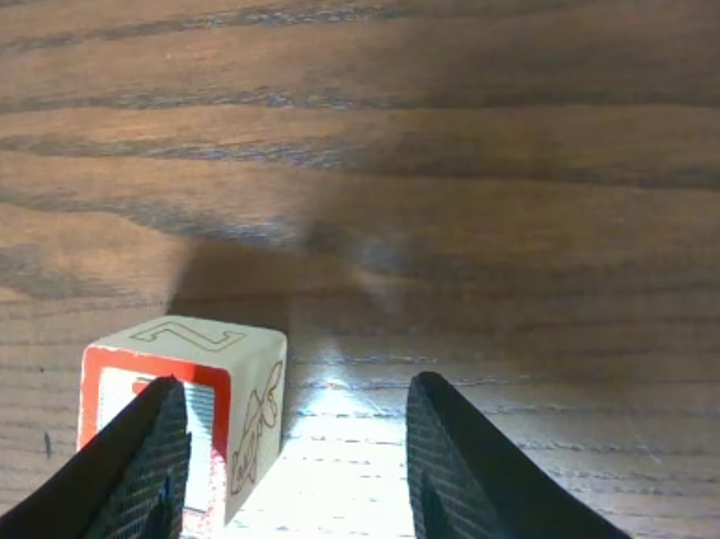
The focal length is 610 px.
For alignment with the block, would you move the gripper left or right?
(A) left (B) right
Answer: A
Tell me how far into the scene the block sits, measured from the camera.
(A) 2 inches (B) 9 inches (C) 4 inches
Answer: C
